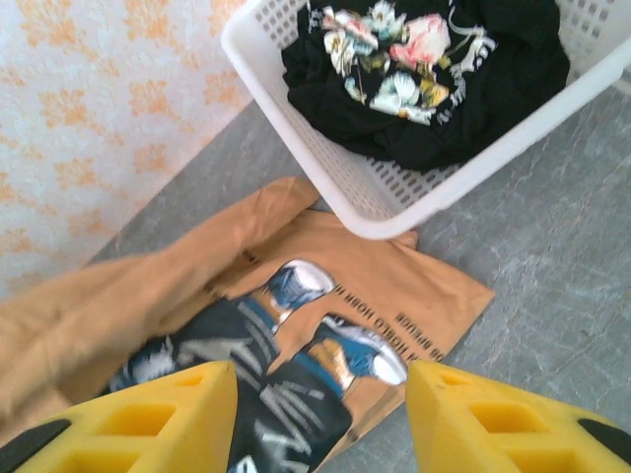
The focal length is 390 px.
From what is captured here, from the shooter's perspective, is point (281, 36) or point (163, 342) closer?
point (163, 342)

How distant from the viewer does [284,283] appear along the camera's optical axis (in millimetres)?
335

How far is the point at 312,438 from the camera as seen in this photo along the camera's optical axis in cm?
27.1

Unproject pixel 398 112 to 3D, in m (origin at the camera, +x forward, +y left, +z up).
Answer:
(0.358, -0.074, 0.112)

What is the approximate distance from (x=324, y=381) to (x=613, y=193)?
0.28m

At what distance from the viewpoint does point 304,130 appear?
1.237ft

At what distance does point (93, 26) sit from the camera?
1.321ft

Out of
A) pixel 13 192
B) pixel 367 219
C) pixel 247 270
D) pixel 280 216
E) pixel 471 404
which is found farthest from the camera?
pixel 13 192

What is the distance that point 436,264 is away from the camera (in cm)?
34.1

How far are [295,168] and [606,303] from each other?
333 mm

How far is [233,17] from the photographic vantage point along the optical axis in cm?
44.3

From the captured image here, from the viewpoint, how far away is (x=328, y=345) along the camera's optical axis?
0.30 m

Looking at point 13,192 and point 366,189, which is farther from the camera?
point 13,192

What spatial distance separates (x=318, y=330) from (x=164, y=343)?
13.0cm

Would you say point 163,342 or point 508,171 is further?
point 508,171

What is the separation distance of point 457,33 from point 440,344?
0.898ft

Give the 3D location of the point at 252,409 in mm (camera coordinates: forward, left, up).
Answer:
(276, 48, -127)

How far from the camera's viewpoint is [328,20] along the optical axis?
1.319 ft

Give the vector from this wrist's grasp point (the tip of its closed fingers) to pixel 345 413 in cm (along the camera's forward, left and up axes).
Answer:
(19.0, -1.9, -9.8)

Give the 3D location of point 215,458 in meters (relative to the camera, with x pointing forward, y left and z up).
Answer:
(0.076, 0.021, -0.045)

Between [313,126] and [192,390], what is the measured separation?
0.36 m

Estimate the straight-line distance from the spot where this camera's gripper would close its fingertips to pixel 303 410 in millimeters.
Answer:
208

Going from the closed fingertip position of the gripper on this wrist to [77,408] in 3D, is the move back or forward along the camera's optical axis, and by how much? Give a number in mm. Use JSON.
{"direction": "back", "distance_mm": 26}

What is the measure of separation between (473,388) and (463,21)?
0.36 metres

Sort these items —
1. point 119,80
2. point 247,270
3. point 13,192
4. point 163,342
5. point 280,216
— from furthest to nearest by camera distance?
point 13,192, point 119,80, point 280,216, point 247,270, point 163,342

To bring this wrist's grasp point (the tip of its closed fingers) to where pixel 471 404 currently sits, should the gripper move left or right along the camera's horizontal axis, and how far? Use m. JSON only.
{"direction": "right", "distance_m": 0.027}

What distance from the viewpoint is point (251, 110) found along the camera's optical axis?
21.14 inches
